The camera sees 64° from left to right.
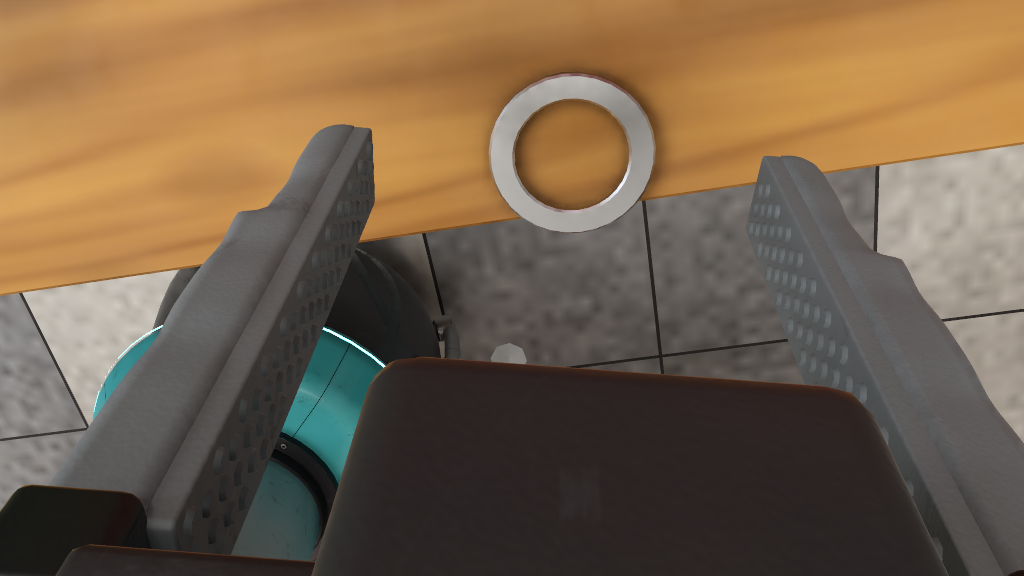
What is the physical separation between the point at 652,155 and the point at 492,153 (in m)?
0.055

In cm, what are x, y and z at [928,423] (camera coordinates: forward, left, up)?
(9.6, -4.9, -1.6)

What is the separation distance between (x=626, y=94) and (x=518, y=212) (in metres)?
0.056

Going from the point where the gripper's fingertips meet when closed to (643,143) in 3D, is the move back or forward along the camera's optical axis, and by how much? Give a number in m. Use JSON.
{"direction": "forward", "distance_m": 0.116}

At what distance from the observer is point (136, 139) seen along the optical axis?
293mm

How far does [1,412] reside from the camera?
129.5cm

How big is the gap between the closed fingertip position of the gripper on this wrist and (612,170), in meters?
0.129

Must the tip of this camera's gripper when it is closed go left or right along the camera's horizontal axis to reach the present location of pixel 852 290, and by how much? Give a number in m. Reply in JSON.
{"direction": "right", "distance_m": 0.040}

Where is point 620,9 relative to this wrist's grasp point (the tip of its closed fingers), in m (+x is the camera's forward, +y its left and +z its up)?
(0.100, -0.025, 0.068)

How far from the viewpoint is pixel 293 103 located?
0.935 feet

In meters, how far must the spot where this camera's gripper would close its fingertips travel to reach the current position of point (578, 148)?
0.125

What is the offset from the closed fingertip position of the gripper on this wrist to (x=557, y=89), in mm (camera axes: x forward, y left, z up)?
(109, -5, 44)

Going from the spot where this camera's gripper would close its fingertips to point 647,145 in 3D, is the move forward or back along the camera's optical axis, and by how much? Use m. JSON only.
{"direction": "forward", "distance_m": 0.116}

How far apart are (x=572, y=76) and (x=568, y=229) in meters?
0.055

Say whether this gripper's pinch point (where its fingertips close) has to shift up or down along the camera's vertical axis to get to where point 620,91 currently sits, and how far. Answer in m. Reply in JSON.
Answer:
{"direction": "up", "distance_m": 0.043}

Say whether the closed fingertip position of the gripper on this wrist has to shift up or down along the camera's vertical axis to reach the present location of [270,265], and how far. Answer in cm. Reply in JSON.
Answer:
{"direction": "down", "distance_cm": 1.9}

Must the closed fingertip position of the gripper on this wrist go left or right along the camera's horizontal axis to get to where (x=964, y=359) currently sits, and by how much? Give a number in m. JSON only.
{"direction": "right", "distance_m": 0.049}

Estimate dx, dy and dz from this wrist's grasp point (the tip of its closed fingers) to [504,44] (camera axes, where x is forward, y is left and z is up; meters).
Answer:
(0.106, 0.013, 0.059)

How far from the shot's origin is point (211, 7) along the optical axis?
0.890 ft

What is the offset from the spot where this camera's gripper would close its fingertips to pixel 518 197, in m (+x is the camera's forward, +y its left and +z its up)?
(0.127, 0.008, 0.010)
